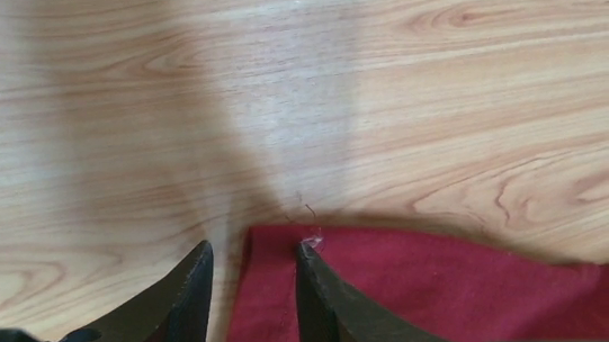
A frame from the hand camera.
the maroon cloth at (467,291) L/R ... Right
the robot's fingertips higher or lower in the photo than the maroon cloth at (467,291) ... Higher
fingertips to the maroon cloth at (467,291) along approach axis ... 8mm
